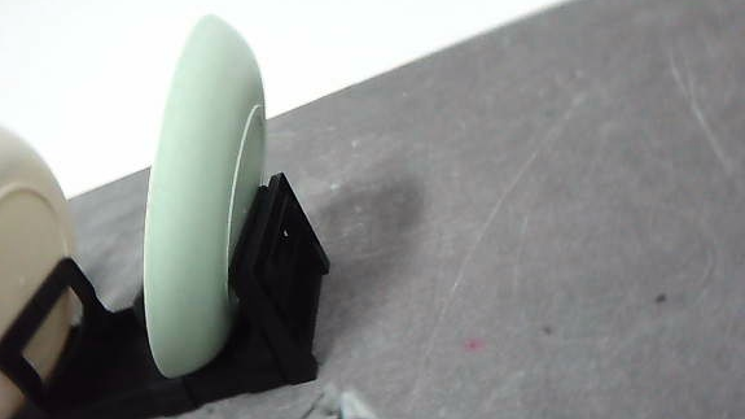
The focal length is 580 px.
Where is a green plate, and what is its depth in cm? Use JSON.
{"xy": [194, 199], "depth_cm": 25.0}
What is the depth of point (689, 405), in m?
0.230
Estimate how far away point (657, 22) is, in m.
0.514
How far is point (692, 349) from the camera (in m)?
0.249
